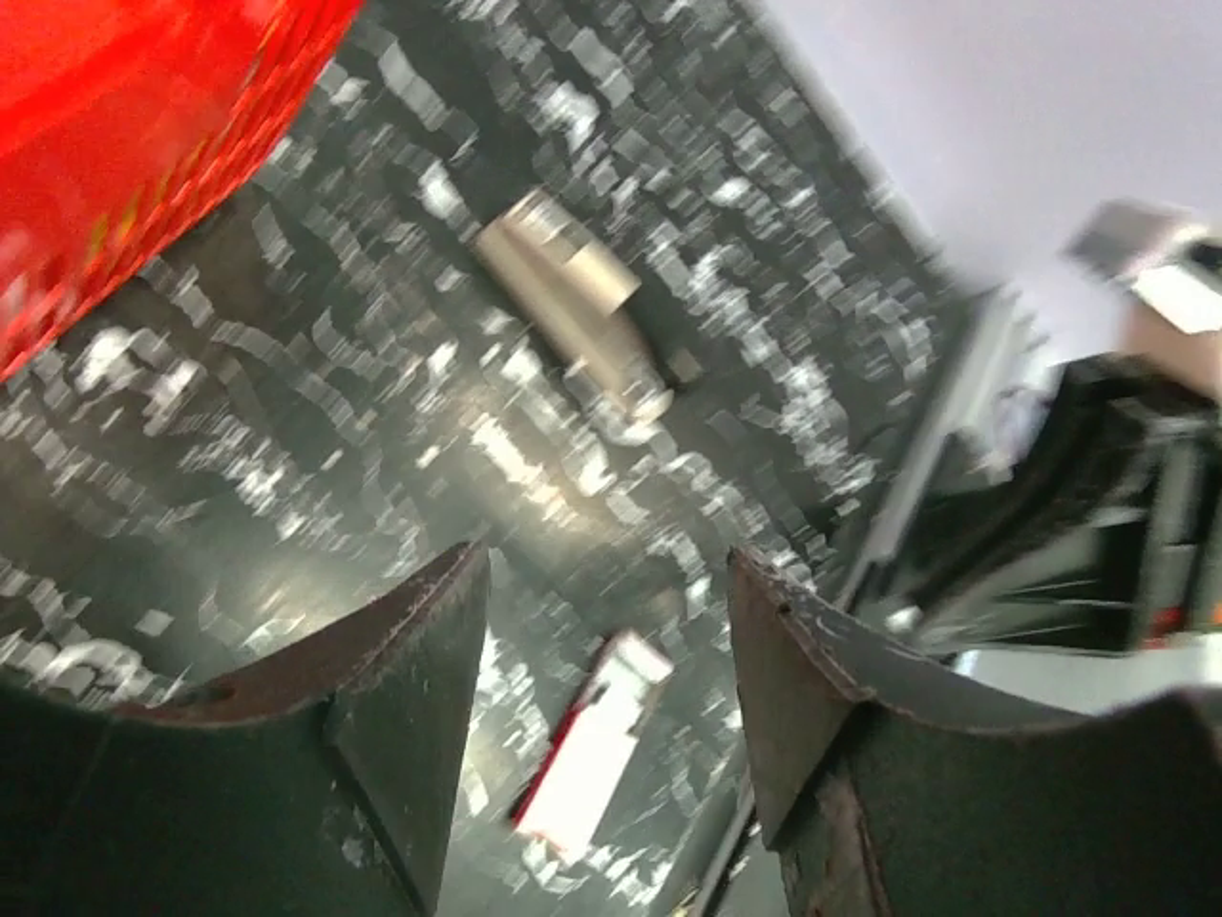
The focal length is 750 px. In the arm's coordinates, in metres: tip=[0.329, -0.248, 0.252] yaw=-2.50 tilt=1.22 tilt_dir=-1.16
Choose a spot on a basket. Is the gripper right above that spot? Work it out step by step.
Basket: at (142, 106)
Where the gripper would land: (331, 628)
Offset right in the image ~ -0.098 m
Offset up in the image ~ 0.116 m
Image right, in the arm's axes = (cos(yaw), sin(yaw)) = (cos(-2.50), sin(-2.50)) = (-0.801, -0.598)
Image up, in the arm's axes = (-sin(yaw), cos(yaw)) = (0.598, -0.801)
Move = offset right * image right + offset up * image up = -0.098 * (-0.801, -0.598) + 0.116 * (0.598, -0.801) = (0.148, -0.034) m
Goal = tip + move = (0.329, -0.248) + (0.148, -0.034) = (0.477, -0.282) m
Distance to move = sqrt(0.148**2 + (-0.034)**2) = 0.152 m
Lined up (within 0.02 m)? 0.152 >= 0.02, so no
